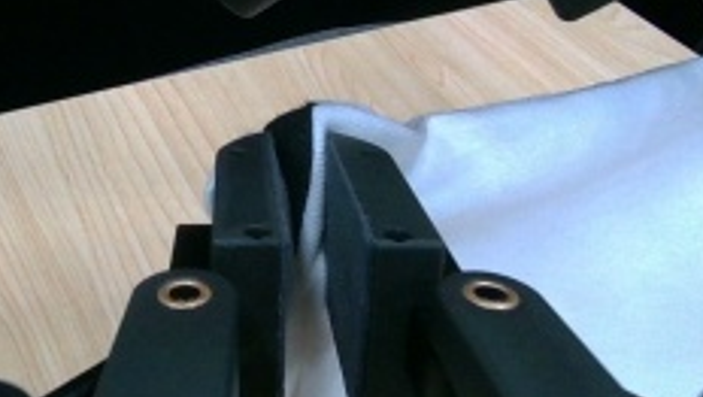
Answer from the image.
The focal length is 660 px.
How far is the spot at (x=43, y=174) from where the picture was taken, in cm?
29.8 cm.
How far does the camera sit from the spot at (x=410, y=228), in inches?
4.0 in.
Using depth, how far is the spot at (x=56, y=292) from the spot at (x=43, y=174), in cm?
6.9 cm.
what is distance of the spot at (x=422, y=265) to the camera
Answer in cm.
9.9 cm.
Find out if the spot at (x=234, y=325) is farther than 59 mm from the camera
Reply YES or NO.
YES.
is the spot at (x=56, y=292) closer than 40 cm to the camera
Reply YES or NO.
YES.
